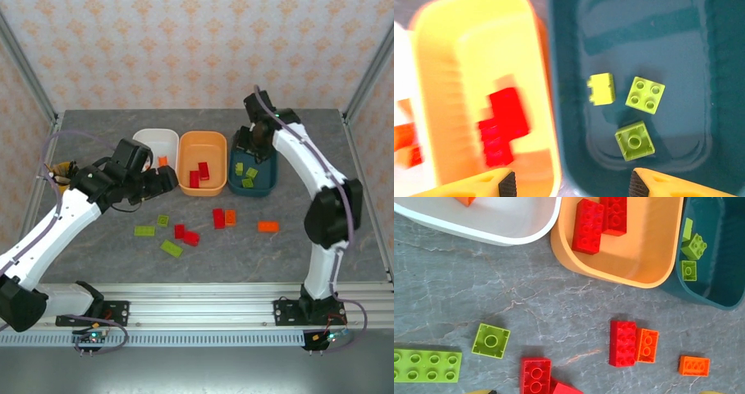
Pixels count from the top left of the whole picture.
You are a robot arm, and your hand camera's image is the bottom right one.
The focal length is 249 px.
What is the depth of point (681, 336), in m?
0.42
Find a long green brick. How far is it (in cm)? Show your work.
Position in the image: (425, 366)
Edge pixels: (427, 350), (427, 382)
Size in the image = 382 − 350 = 32 px
Physical size ≈ 3.1 cm
Depth = focal length × physical size ÷ size in the image = 249 × 3.1 ÷ 32 = 24.1 cm
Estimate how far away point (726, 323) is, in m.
0.48
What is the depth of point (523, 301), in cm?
29.9
